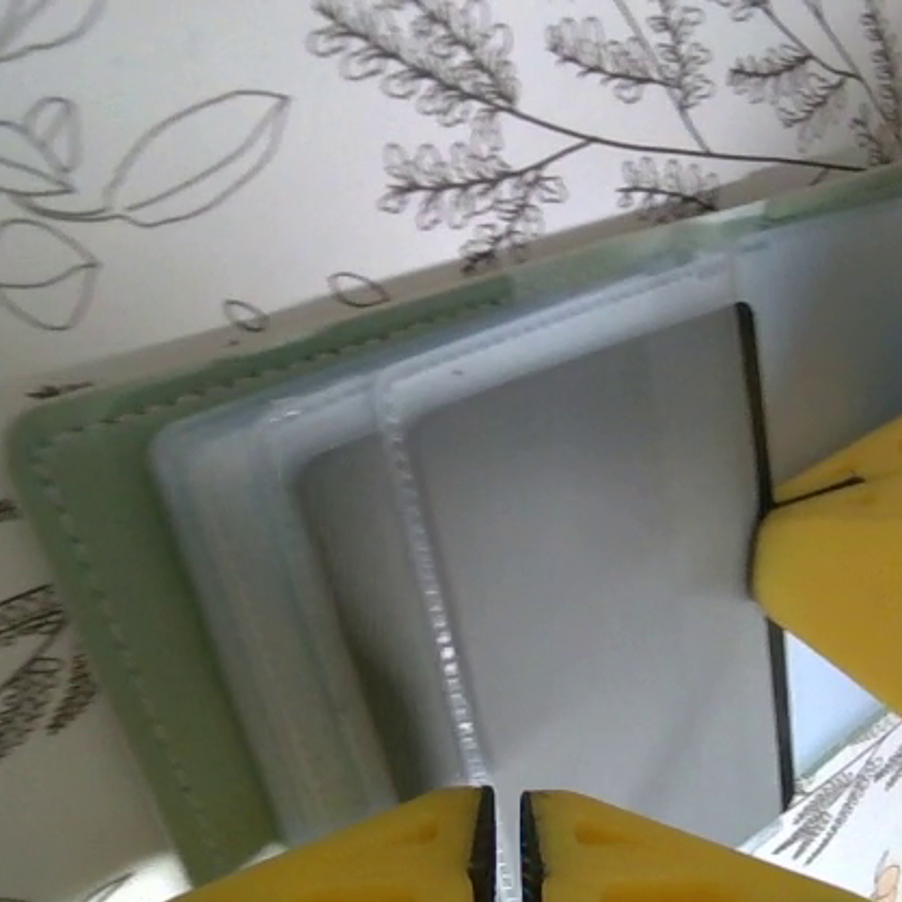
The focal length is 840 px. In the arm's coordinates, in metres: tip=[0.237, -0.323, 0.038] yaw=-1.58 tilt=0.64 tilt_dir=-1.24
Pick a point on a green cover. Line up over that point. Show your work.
Green cover: pixel (80, 452)
Going straight down, the gripper lands at: (425, 757)
Error right in the image ≈ -0.035 m
Error up in the image ≈ 0.044 m
Image right, in the arm's axes = (cos(yaw), sin(yaw)) = (cos(-1.58), sin(-1.58)) = (-0.009, -1.000)
Image up, in the arm's axes = (-sin(yaw), cos(yaw)) = (1.000, -0.009)
Move = error right · image right + error up · image up = -0.035 · (-0.009, -1.000) + 0.044 · (1.000, -0.009) = (0.044, 0.035) m
Target = tip + move = (0.237, -0.323) + (0.044, 0.035) = (0.281, -0.288) m
Length of the move = √(0.044² + 0.035²) = 0.056 m
Lined up to begin with (within 0.02 m)? 0.056 ≥ 0.02, so no
